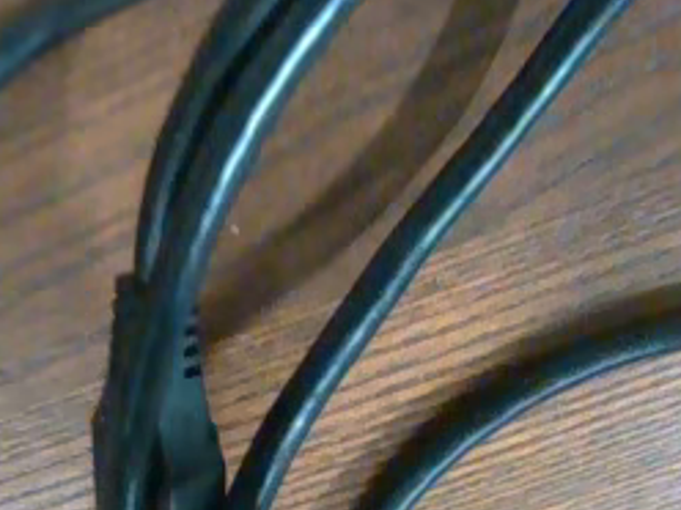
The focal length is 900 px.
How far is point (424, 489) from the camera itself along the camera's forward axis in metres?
0.13

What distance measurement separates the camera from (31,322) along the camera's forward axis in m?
0.13

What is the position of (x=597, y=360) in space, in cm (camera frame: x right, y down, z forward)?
(3.5, 1.5, 12.6)

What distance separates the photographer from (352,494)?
0.13 m

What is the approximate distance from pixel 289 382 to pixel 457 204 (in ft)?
0.11

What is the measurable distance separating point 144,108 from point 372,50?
0.105ft

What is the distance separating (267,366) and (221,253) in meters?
0.02

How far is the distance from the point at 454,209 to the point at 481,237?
1.0 centimetres

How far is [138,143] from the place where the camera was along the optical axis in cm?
12.5

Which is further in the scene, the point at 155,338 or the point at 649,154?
the point at 649,154

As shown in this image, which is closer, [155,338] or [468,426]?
[155,338]

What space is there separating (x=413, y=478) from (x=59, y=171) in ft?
0.22

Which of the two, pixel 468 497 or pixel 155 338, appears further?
pixel 468 497

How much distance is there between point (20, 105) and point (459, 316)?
6.8 cm

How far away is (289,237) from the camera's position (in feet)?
0.41

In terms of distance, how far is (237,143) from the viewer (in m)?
0.10

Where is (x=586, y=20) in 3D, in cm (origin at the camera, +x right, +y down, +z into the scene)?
(3.0, -2.8, 11.5)

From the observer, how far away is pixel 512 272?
0.13 m

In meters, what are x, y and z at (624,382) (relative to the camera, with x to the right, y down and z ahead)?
(0.040, 0.018, 0.129)

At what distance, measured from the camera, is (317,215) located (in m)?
0.13

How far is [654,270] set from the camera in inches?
5.02
